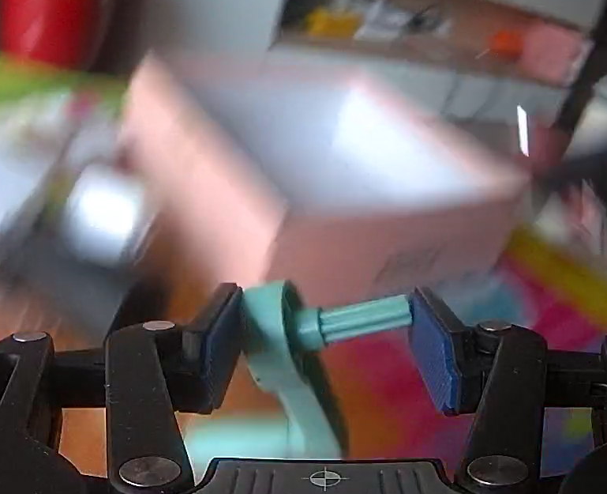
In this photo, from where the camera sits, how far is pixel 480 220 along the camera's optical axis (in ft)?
1.158

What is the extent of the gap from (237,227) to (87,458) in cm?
13.2

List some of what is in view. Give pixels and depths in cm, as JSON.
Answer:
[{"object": "open pink box", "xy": [323, 181], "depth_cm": 44.3}]

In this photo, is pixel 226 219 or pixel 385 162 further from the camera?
pixel 385 162

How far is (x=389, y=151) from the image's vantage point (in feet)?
1.532

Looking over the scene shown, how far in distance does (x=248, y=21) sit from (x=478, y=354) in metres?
1.840

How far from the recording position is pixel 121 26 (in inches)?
65.65

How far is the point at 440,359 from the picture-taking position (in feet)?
0.364

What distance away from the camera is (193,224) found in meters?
0.326

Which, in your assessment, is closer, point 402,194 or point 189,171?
point 189,171

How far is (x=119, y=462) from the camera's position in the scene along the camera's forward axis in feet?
0.220

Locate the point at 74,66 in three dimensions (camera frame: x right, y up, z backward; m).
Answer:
(-0.508, 0.381, -1.189)

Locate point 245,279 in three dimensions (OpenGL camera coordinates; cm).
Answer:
(-2.8, -1.6, -28.3)

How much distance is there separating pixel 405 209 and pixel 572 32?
278.3 centimetres

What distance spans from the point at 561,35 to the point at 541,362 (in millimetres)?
2959

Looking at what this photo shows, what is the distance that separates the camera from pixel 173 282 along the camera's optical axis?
0.302m

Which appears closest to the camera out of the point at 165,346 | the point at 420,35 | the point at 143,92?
the point at 165,346

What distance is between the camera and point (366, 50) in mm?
2108
